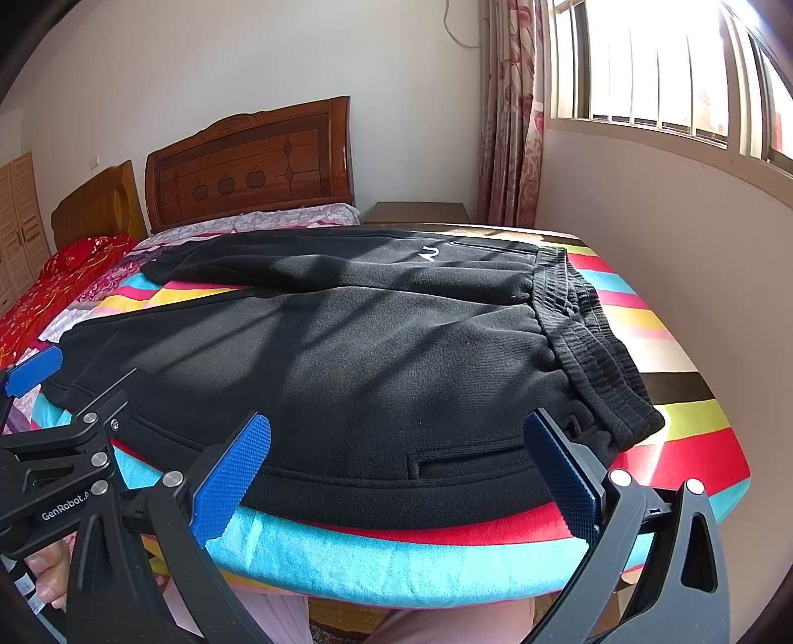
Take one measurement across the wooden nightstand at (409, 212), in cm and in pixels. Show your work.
True span ≈ 46.8 cm
Edge pixels: (368, 212), (466, 212)
Span in the image = 466 - 368 = 98 px
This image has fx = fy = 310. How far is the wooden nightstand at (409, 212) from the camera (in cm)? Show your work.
Depth = focal length · true span / span in the image = 310 · 46.8 / 98 = 148.0 cm
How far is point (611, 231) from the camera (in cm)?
59.6
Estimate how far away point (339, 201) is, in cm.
146.9
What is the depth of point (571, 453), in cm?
7.6
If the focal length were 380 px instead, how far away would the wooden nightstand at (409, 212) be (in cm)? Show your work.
Depth = focal length · true span / span in the image = 380 · 46.8 / 98 = 181.5 cm
